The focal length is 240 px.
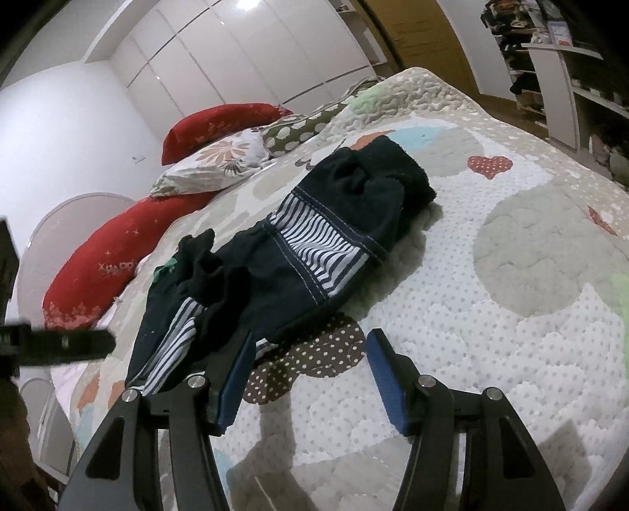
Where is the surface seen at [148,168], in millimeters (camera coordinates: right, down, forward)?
(-1567, -984, 1781)

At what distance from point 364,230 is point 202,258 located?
122 millimetres

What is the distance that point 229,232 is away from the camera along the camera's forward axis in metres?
0.357

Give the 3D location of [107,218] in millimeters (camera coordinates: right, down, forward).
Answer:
(-1566, -402, 1329)

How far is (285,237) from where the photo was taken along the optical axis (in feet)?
0.652

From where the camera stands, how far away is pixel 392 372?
78mm

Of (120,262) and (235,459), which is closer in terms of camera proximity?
(235,459)

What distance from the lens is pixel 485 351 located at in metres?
0.077

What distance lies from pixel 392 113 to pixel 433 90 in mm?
99

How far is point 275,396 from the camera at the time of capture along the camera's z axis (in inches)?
4.48

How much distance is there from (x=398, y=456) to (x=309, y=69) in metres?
2.252

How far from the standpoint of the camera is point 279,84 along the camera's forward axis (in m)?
1.603

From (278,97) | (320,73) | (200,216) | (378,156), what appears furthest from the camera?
(278,97)

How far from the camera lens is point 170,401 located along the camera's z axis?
6.4cm

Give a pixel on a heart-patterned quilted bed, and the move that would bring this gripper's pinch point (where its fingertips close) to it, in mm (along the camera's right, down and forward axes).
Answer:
(511, 314), offset (90, -17, -49)

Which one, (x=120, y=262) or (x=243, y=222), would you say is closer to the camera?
(x=243, y=222)

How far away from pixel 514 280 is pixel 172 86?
8.941 feet

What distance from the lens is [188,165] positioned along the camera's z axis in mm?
678
